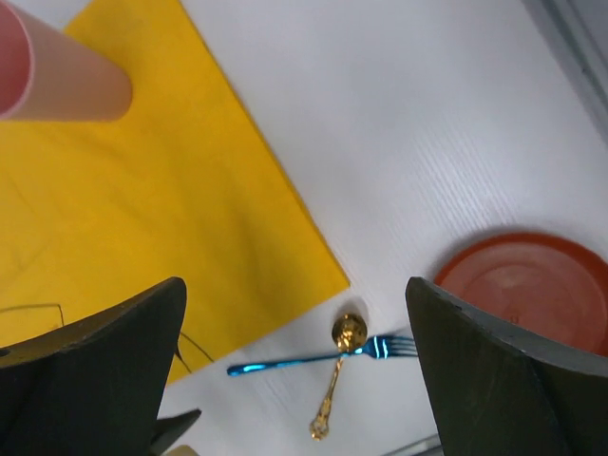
Prompt: Between point (42,191) and point (534,99), how far is it, in inches?
Response: 20.3 inches.

Prompt: Checking: how far is point (532,122) from point (47,222), in inches?
Response: 20.3 inches.

Prompt: Calculate the distance from point (98,322) to point (524,218). [inches]
Response: 13.6 inches.

Prompt: Tell me how far into the scene point (476,169) sits, measured from the camera. [inches]
Response: 13.0 inches.

Prompt: Give me the difference in range between point (532,122) and point (98,322), the first being farther. [inches]
Response: 8.7 inches.

Prompt: Less than 5.3 inches from the camera: is that where point (534,99) is? Return a boolean.
Response: False

